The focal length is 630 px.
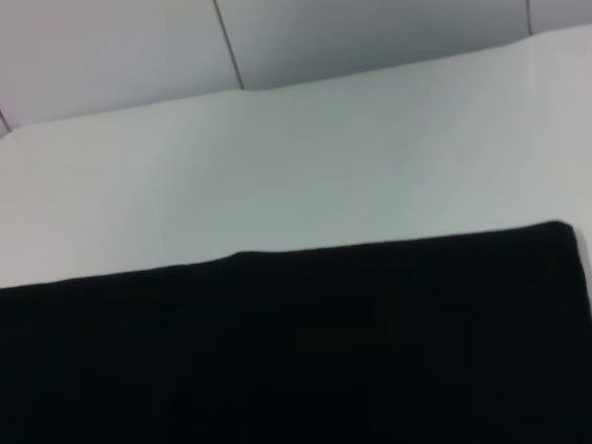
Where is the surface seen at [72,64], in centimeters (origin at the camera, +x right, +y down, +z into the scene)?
(-32.8, -23.1, 92.5)

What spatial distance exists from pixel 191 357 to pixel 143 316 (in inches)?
2.86

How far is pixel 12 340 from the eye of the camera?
50.1cm

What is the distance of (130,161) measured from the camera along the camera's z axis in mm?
772

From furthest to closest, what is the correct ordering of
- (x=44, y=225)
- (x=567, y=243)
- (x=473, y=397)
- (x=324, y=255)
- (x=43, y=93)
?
(x=43, y=93) → (x=44, y=225) → (x=324, y=255) → (x=567, y=243) → (x=473, y=397)

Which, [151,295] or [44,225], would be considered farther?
[44,225]

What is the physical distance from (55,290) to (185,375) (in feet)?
0.640

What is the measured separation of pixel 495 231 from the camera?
0.458 metres

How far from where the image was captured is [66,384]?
439mm

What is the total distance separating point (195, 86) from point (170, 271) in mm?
450

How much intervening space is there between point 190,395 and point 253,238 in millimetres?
176

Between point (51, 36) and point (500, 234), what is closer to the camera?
point (500, 234)

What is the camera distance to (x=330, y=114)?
73.2 centimetres

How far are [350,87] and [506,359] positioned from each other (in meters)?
0.505

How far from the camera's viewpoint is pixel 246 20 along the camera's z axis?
0.841m

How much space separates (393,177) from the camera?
1.862ft

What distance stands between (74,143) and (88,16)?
0.178 metres

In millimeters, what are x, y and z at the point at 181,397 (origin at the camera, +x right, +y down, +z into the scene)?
(-72, 111, 398)

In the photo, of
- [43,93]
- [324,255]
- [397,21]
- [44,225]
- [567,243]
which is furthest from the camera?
[43,93]

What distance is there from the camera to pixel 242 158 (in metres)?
0.693

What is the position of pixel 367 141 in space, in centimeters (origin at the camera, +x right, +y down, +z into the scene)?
(7.3, -8.3, 64.7)

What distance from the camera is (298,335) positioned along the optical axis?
0.418 meters

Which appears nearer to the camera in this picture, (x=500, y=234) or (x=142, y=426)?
(x=142, y=426)
